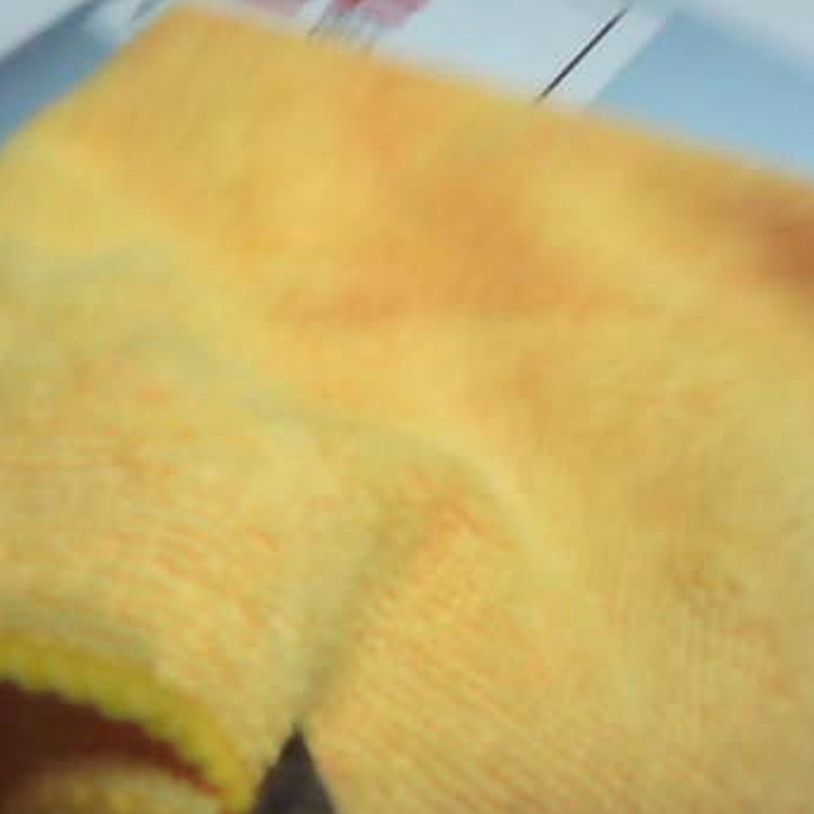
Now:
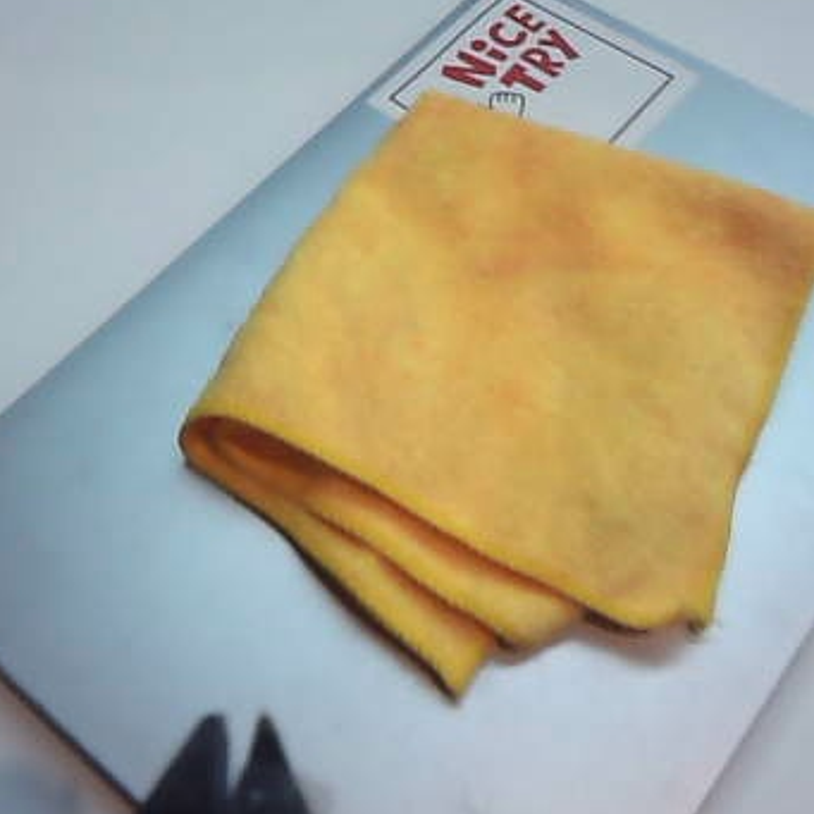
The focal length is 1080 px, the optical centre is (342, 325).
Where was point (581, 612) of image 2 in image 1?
out of view
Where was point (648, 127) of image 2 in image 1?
[591, 76]
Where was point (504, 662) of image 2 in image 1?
out of view
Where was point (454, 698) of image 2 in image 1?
out of view
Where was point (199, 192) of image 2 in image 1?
out of view
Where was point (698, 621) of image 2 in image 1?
out of view
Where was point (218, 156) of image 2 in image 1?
out of view
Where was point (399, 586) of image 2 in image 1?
out of view
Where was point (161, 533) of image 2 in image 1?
out of view
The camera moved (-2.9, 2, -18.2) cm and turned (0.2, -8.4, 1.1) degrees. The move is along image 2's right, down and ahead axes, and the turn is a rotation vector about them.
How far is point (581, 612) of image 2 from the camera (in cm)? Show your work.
Same point in image 1: out of view, so can't triangulate
Depth ≈ 29.4 cm
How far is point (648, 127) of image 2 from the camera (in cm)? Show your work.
Same point in image 1: (591, 76)
Lens distortion: small
Without the rotation = (591, 76) rotated by (-0.2, 8.4, -1.1) degrees = (759, 62)
Disparity in x = 759 - 648 = 111 px
Pixels from centre = 759 - 342 = 417 px
Depth = (focal length × move right - pixels from centre × move ahead) / disparity = (1080 × (-2.9) - 417 × (-18.2)) / 111 = (-3132 - (-7589.4)) / 111 = 4457.4 / 111 = 40.2 cm
